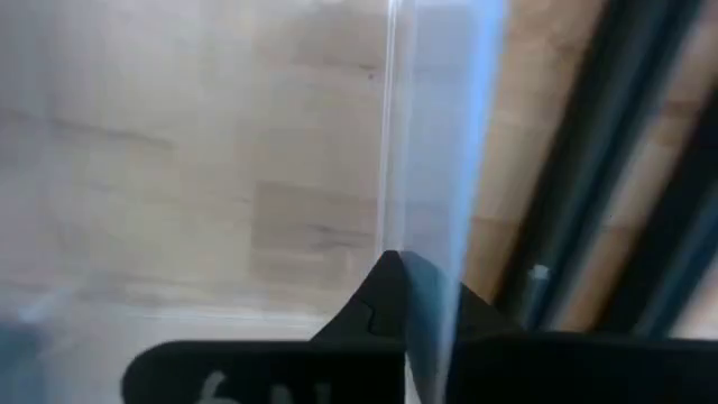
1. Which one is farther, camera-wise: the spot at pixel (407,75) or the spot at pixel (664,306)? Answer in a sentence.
Of the spot at pixel (407,75) and the spot at pixel (664,306), the more distant from the viewpoint is the spot at pixel (664,306).
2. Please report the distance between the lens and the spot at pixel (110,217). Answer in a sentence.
From the viewpoint of this photo, the spot at pixel (110,217) is 141 mm away.
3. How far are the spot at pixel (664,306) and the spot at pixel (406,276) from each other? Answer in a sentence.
The spot at pixel (664,306) and the spot at pixel (406,276) sit about 152 mm from each other.
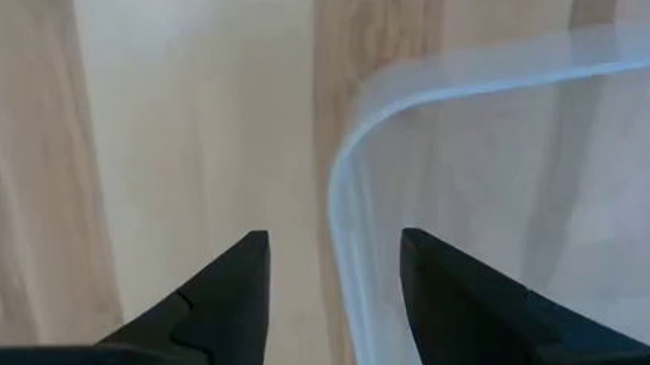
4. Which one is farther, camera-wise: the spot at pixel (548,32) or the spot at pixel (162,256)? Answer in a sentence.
Of the spot at pixel (548,32) and the spot at pixel (162,256), the more distant from the viewpoint is the spot at pixel (162,256).
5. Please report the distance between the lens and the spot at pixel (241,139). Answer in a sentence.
From the viewpoint of this photo, the spot at pixel (241,139) is 191 mm away.
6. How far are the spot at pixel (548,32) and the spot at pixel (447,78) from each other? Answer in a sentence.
The spot at pixel (548,32) and the spot at pixel (447,78) sit about 39 mm from each other.
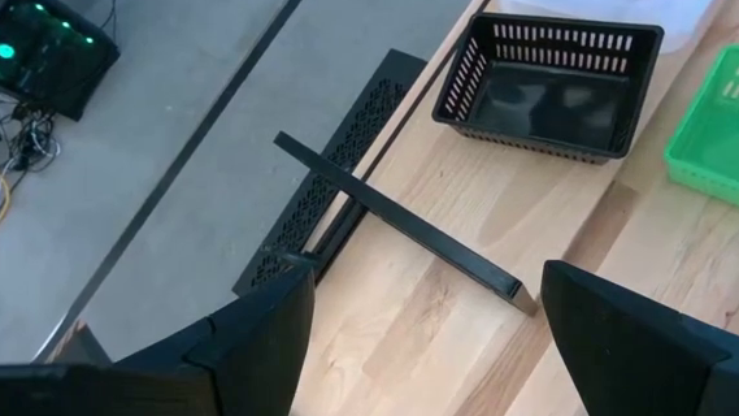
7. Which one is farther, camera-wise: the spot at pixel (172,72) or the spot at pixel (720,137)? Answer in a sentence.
Of the spot at pixel (172,72) and the spot at pixel (720,137), the more distant from the viewpoint is the spot at pixel (172,72).
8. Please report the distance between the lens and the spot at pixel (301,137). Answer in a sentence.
From the viewpoint of this photo, the spot at pixel (301,137) is 1655 mm away.
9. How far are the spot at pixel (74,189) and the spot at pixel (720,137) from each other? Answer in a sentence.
The spot at pixel (74,189) and the spot at pixel (720,137) sit about 2506 mm from each other.
